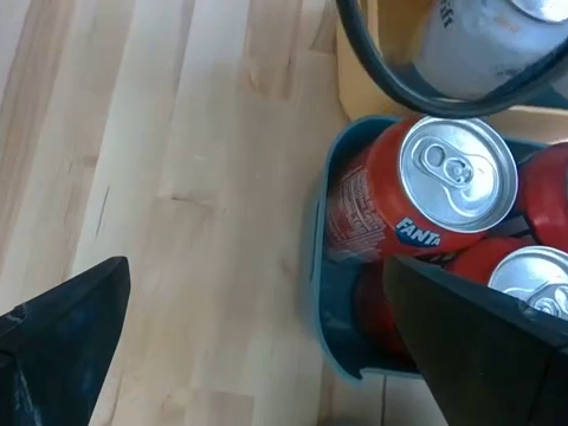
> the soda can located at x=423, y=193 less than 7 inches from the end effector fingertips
yes
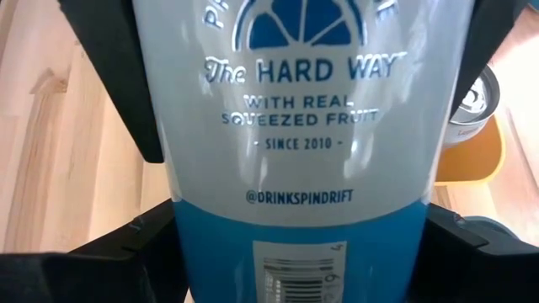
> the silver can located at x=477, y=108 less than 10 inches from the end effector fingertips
yes
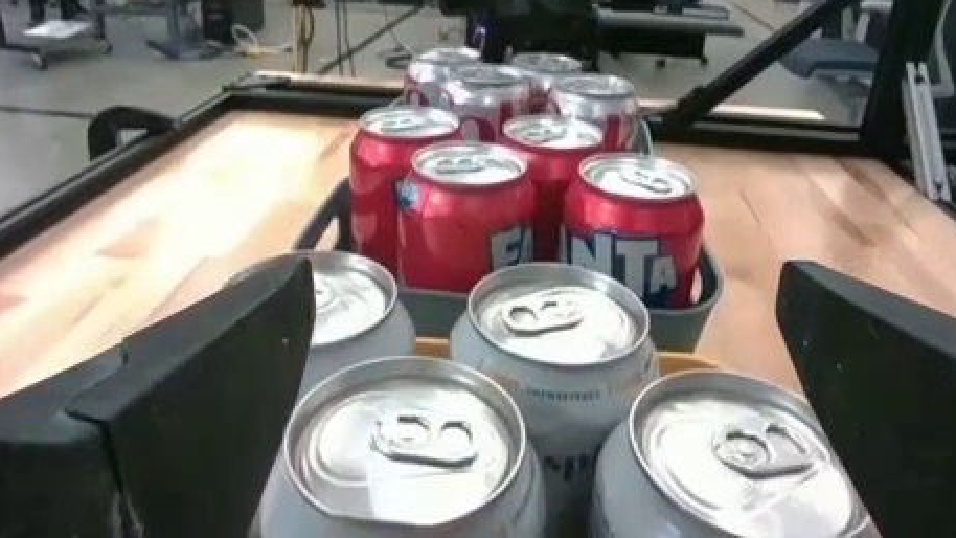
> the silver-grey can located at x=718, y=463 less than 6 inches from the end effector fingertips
yes
